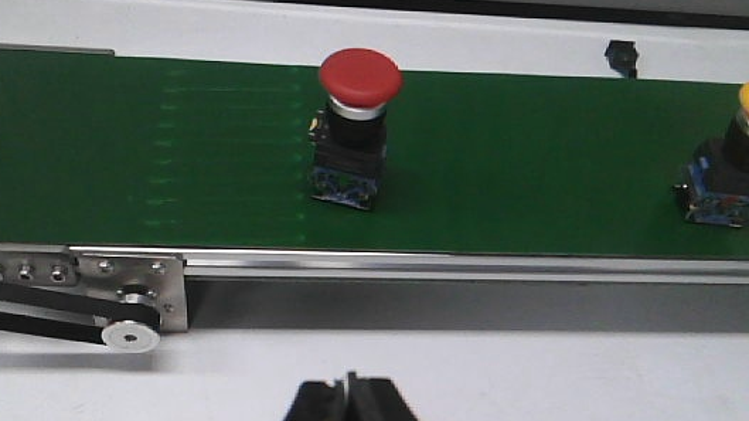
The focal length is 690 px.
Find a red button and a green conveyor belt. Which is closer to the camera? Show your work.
Red button: pixel (361, 78), depth ≈ 32.2 cm
Green conveyor belt: pixel (78, 149), depth ≈ 37.3 cm
Depths: 32.2 < 37.3
Answer: red button
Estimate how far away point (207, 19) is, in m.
0.573
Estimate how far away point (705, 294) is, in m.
0.447
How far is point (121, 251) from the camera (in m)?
0.335
